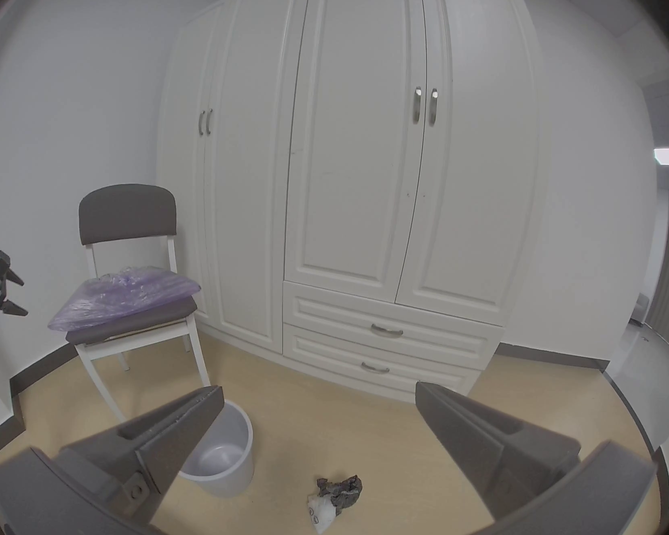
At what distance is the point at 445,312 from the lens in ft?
2.059

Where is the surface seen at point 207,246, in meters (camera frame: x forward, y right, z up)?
(0.823, -0.551, 0.099)

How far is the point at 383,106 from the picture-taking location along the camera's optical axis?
0.522 metres

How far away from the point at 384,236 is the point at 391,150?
0.251 m

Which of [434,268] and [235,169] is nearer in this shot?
[434,268]

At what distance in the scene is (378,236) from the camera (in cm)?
63.0

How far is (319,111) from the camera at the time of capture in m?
0.569

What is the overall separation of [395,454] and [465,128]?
1.029m

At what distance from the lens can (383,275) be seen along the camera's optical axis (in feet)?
2.155

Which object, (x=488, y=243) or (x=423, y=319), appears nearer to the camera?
(x=488, y=243)

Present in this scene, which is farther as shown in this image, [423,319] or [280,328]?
[280,328]

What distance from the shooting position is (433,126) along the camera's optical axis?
50.3cm

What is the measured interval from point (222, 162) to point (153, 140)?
0.553 m

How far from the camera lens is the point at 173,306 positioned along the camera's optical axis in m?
0.488

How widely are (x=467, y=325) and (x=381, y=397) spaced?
18.48 inches

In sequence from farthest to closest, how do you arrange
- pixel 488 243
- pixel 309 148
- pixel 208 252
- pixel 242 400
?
pixel 208 252 > pixel 242 400 > pixel 309 148 > pixel 488 243

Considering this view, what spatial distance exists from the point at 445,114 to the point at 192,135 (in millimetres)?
946

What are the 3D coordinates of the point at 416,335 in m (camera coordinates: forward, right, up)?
(0.668, 0.283, -0.226)

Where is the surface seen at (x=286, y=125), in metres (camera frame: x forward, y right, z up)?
(0.604, -0.146, 0.466)

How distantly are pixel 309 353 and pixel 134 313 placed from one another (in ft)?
2.127

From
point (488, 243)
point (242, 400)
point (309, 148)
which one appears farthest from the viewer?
point (242, 400)

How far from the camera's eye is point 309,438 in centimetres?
57.8

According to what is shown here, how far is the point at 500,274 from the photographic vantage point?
0.553 meters
